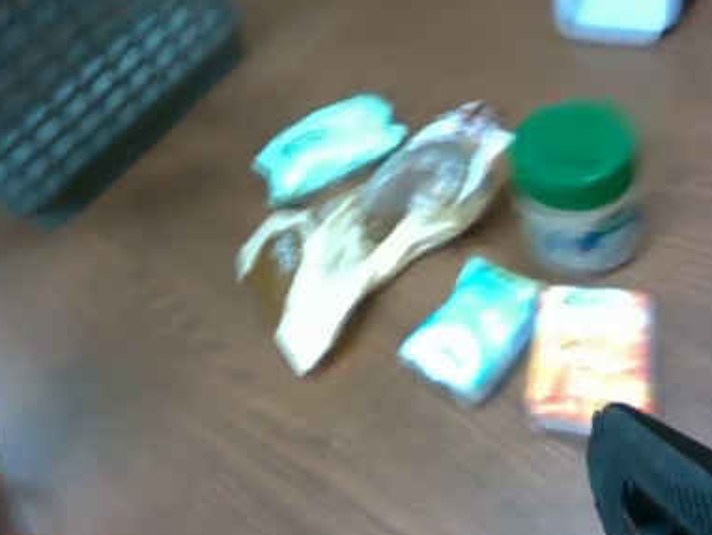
Q1. Is the teal packet at pixel (x=462, y=350) narrow enough to go between the gripper's fingers at their full opening of 0.9 in? Return a boolean.
A1. False

Q2. From what you can see on screen, is the dark basket at pixel (x=27, y=36) up or down from the orange packet at pixel (x=595, y=322)?
A2. up

Q3. is the teal packet at pixel (x=462, y=350) down or up from the dark basket at pixel (x=27, y=36) in the frame
A3. down

Q4. For the orange packet at pixel (x=595, y=322) to end up horizontally centred in the image, which way sideways does it need to move?
A4. left

Q5. If a person carried the dark basket at pixel (x=27, y=36) to the teal packet at pixel (x=462, y=350), would they be moving it farther from the camera or closer to the camera?
A5. closer

Q6. Looking at the picture, would you say the orange packet at pixel (x=595, y=322) is left or right of the dark basket at pixel (x=27, y=36)?
A6. right

Q7. Would carrying the orange packet at pixel (x=595, y=322) to the dark basket at pixel (x=27, y=36) move it farther from the camera or closer to the camera?
A7. farther

